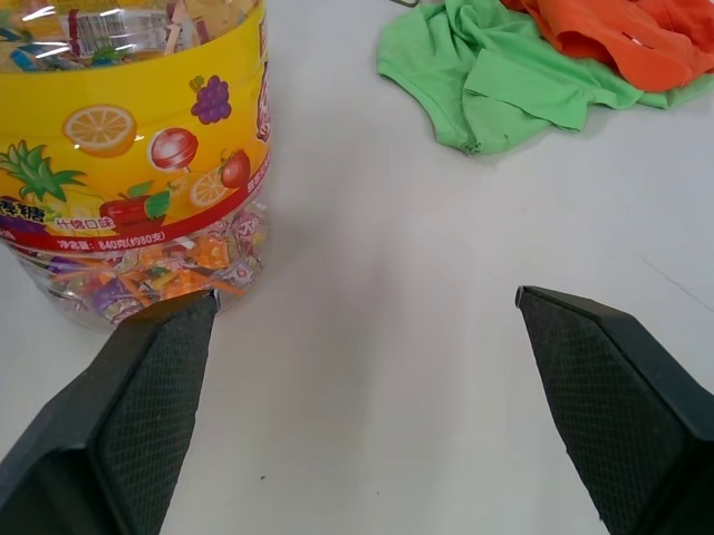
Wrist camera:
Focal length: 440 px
Which is farther from the spot the photo was taken from, the lollipop at (174, 147) or the green cloth? Tell me briefly.
the green cloth
Along the viewing direction, how far away is the jar (metres)? Round it. Tell me briefly.
It's about 0.15 m away.
Please check if the lollipop at (174, 147)'s width goes beyond 0.039 m.
no
